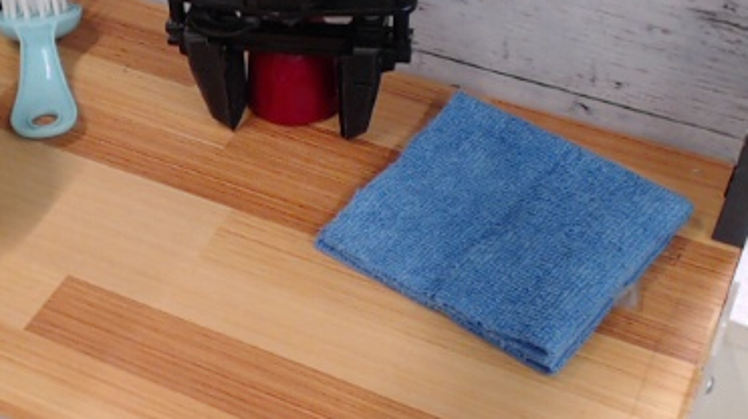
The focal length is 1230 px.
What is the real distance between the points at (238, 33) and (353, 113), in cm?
5.7
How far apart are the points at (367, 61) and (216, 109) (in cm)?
7.4
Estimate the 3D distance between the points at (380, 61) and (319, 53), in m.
0.027
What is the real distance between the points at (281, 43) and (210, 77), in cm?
3.3
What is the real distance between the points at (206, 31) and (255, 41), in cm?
2.0
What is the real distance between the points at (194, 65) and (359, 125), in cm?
7.3
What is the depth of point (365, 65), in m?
0.481
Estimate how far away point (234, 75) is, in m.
0.525
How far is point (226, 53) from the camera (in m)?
0.499
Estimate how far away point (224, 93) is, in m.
0.512
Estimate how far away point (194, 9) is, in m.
0.499
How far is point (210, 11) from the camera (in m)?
0.497
